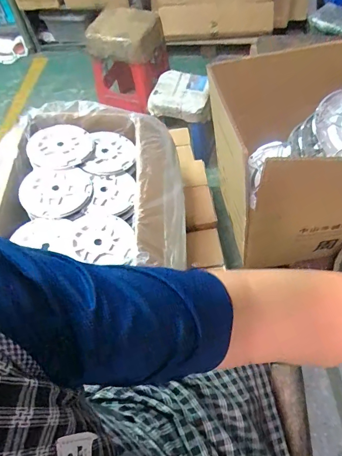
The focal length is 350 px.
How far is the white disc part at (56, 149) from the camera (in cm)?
77.9
